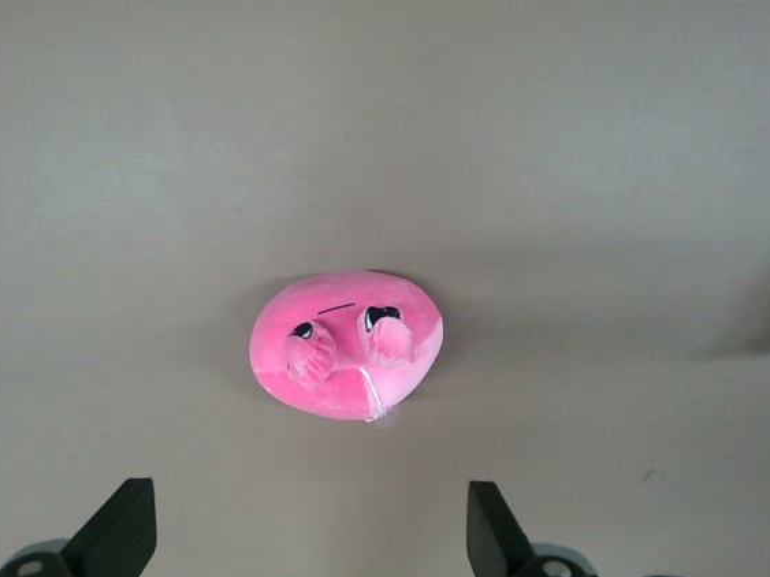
I'd like to know the width of the pink toy. Measure in cm. Digits only. 18.5
What's the camera's distance to the pink toy? Measure in cm. Digits only. 44.8
